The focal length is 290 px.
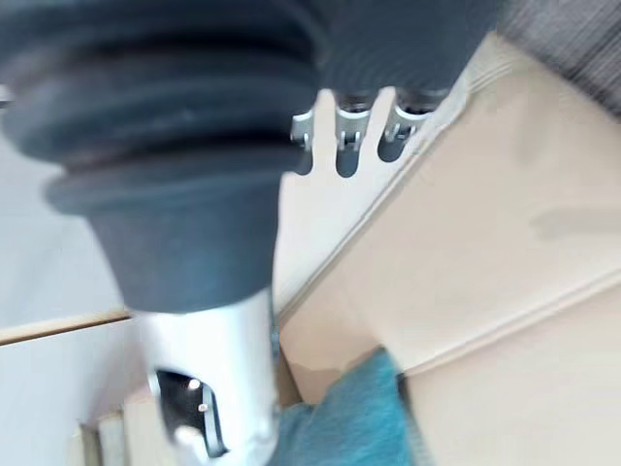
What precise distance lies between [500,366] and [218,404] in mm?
304

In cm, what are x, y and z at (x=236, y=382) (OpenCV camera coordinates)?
(-1.4, 3.0, 6.2)

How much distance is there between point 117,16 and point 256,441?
0.086 metres

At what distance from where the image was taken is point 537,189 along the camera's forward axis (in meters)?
0.228

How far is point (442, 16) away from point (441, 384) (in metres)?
0.369

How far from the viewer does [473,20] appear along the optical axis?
2.47 inches

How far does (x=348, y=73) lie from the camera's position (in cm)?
7.0

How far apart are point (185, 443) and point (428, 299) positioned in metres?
0.315

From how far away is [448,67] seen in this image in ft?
0.242

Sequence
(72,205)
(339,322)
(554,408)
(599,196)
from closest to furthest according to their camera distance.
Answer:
(72,205) < (599,196) < (554,408) < (339,322)

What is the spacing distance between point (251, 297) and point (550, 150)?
26.8cm

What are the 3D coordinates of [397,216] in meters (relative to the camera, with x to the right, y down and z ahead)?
(0.113, -0.032, 0.346)

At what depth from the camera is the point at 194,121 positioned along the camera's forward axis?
4.9 cm

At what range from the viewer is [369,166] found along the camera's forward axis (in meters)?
0.329

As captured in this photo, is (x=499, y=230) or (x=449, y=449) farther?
(x=449, y=449)

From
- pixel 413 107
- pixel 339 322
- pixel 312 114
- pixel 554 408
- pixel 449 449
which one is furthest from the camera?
pixel 339 322

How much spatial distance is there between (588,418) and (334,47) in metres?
0.321

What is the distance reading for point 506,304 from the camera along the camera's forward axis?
0.258m

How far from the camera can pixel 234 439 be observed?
0.066m

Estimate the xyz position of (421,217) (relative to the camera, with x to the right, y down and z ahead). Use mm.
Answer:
(131, -29, 318)

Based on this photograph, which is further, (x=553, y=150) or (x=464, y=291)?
(x=464, y=291)

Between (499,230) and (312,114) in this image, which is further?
(499,230)

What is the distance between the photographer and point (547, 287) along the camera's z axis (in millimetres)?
231
